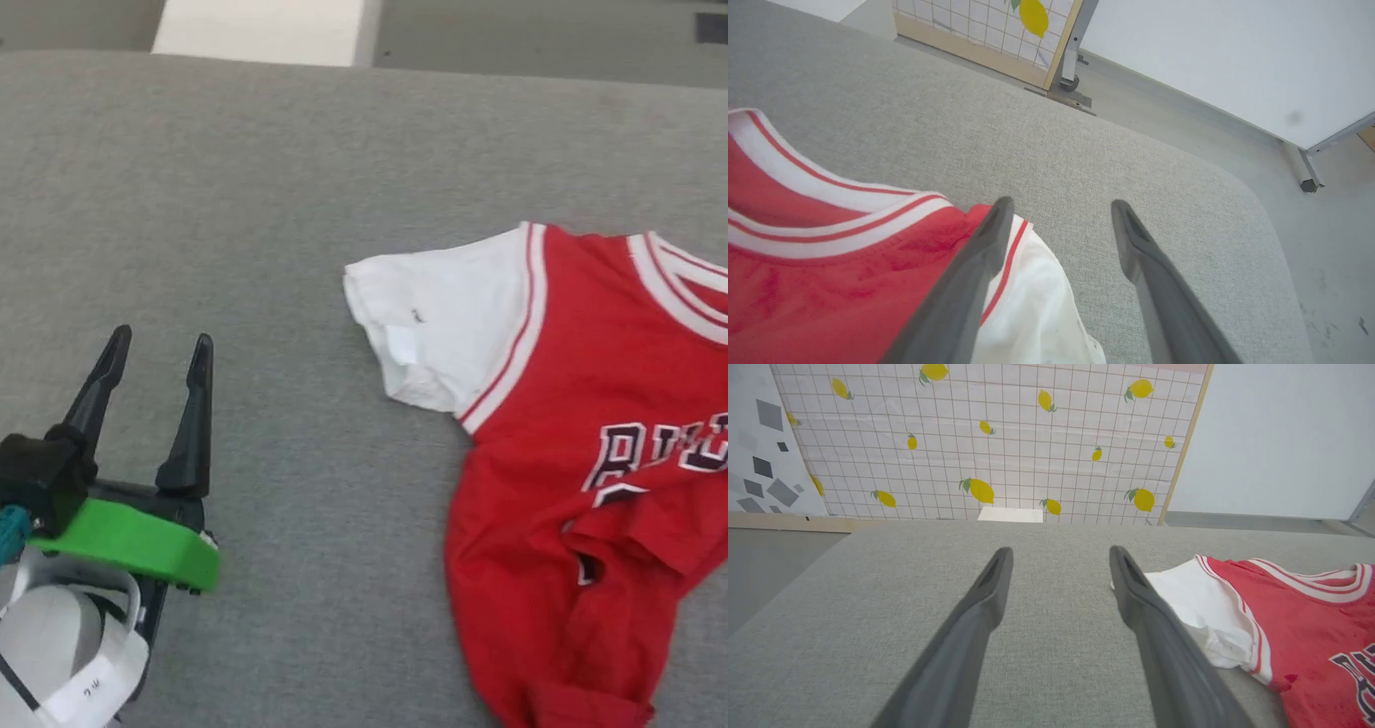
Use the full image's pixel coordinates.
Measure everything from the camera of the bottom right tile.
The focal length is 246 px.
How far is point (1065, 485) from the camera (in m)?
0.86
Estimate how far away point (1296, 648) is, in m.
0.20
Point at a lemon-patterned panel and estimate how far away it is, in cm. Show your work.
Location: (980, 440)
Opposite edges: (799, 443), (1187, 443)
Size in pixels = 1187 − 799 = 388 px
Physical size ≈ 125.1 cm
Depth = focal length × physical size ÷ size in pixels = 246 × 125.1 ÷ 388 = 79.3 cm
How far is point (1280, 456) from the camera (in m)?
1.02
